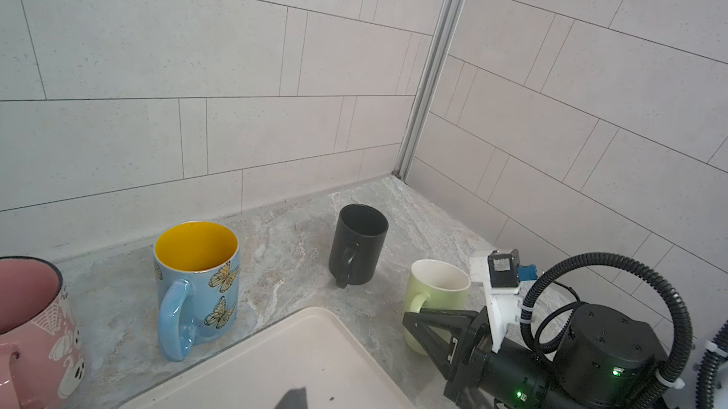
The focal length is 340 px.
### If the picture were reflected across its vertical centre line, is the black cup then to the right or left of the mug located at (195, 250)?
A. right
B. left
B

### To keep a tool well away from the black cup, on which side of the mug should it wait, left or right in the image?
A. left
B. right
A

